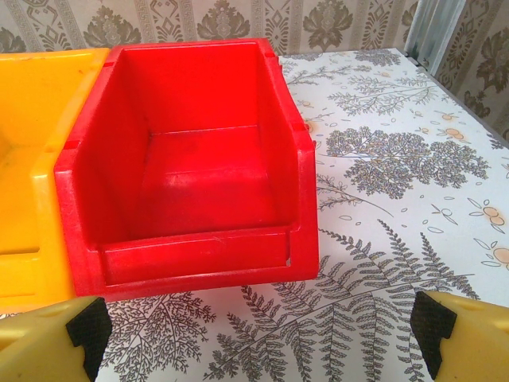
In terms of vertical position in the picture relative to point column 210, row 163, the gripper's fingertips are further down.
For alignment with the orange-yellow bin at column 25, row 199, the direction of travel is left.
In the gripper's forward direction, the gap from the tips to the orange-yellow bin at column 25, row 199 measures 137 mm.
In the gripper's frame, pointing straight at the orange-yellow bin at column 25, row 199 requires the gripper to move down.
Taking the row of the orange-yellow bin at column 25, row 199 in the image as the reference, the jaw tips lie below it.
